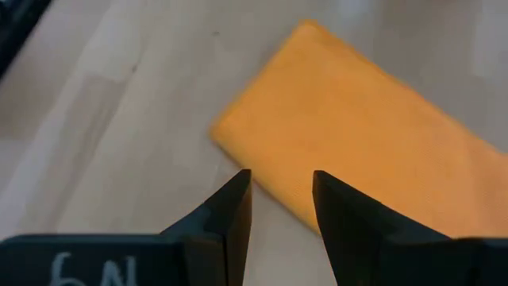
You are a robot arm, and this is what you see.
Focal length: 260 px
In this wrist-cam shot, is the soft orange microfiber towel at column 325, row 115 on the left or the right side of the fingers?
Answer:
right
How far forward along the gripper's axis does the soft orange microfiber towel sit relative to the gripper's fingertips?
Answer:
11.8 centimeters
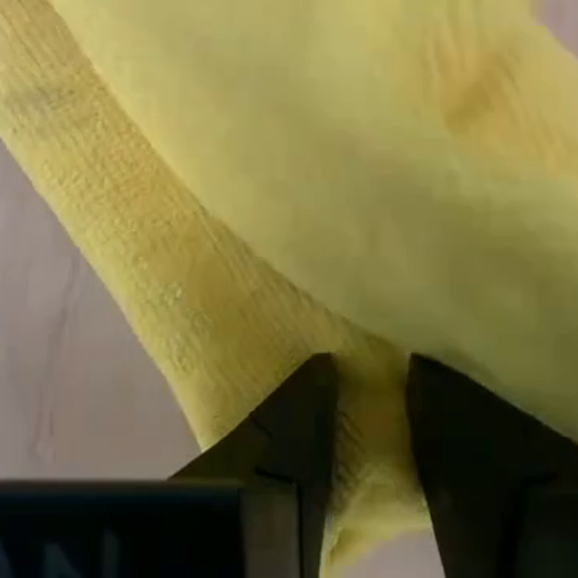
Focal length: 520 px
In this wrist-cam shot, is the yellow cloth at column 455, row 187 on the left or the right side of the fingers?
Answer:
right
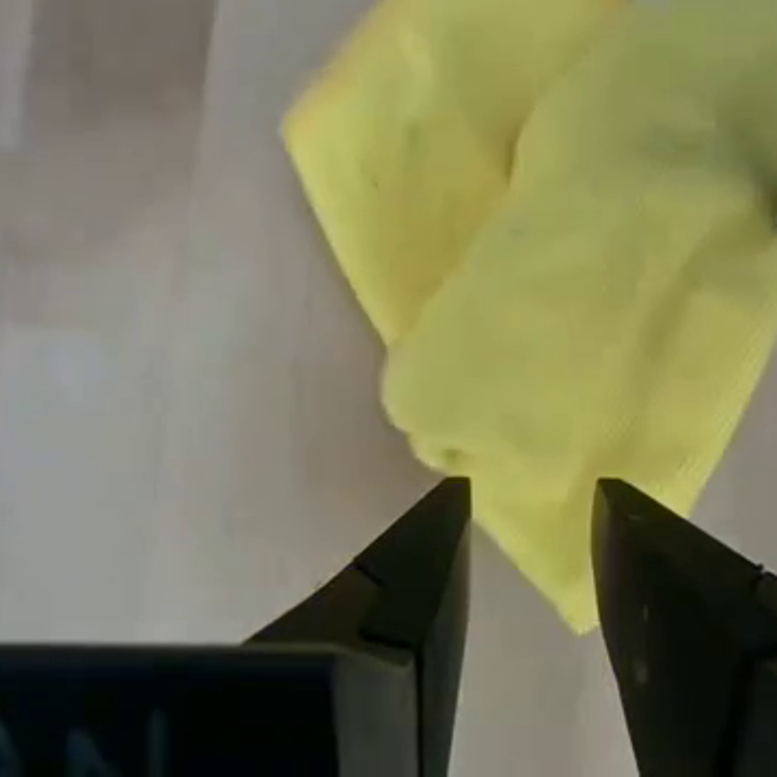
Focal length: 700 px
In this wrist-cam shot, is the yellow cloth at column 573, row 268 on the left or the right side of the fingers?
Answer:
right
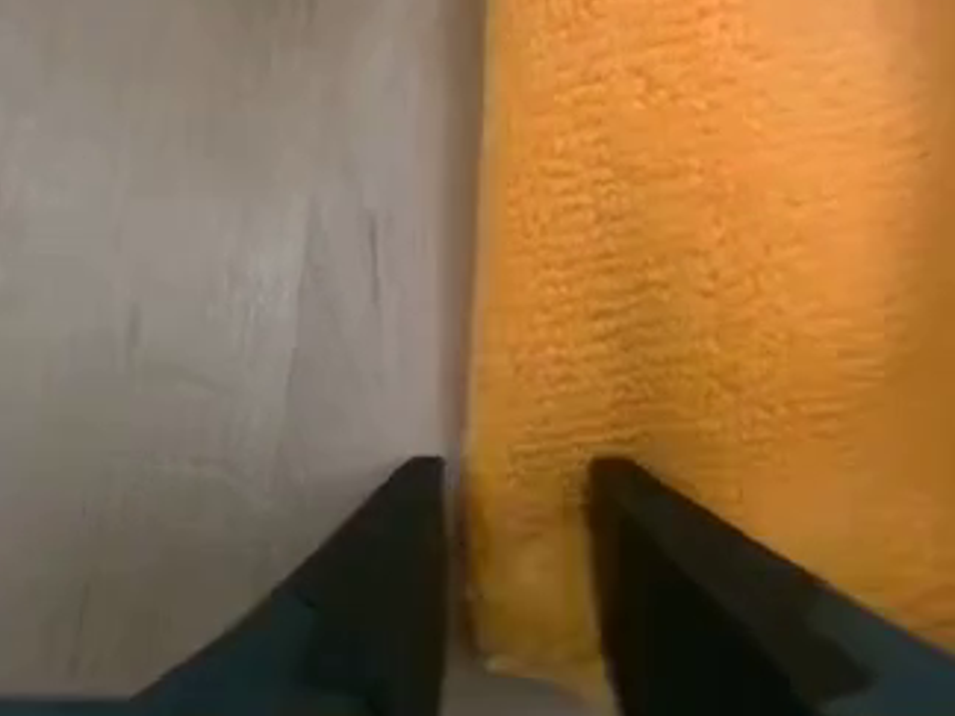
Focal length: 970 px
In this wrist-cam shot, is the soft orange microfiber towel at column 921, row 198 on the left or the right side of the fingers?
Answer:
right
